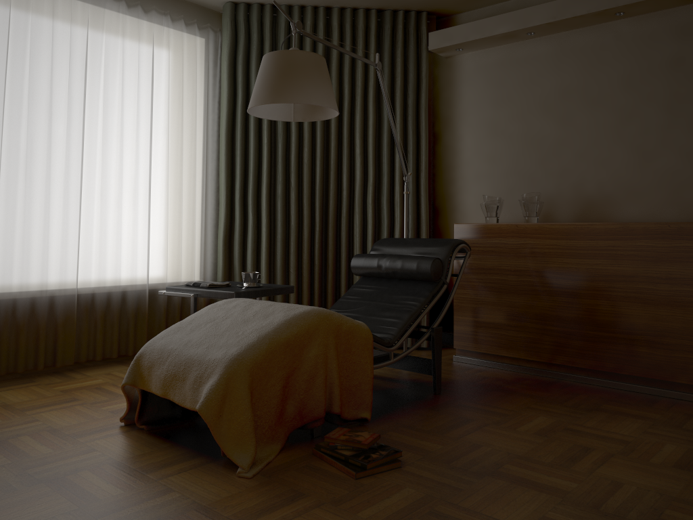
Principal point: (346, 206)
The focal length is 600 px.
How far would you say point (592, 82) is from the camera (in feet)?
12.5

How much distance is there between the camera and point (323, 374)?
2399mm

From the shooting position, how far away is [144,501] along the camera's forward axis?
1.82 metres

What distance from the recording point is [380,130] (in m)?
4.40

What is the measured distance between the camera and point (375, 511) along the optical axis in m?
1.77

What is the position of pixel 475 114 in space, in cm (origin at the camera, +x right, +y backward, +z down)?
(94, -435, -67)

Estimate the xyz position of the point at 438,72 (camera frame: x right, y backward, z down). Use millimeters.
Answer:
(703, -4581, -1022)

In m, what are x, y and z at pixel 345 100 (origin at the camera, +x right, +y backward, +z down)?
(-0.01, -4.36, -0.77)

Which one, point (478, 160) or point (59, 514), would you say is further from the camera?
point (478, 160)

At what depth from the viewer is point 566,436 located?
2451 mm

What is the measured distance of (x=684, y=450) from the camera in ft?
7.55

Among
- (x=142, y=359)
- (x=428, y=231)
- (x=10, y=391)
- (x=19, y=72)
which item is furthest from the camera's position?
(x=428, y=231)

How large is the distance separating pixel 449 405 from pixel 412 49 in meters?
2.61

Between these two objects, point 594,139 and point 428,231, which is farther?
point 428,231

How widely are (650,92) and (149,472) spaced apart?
3.33 meters

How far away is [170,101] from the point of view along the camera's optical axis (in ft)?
13.4

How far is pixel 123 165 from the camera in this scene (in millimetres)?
3788

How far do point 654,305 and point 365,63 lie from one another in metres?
2.50

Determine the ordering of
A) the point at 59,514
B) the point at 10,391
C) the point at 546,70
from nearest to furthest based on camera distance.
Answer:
the point at 59,514, the point at 10,391, the point at 546,70

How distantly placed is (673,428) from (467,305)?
145cm

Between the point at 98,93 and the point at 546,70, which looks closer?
the point at 98,93

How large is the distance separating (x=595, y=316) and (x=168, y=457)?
2.34 metres

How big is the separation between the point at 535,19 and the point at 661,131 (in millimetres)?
1035
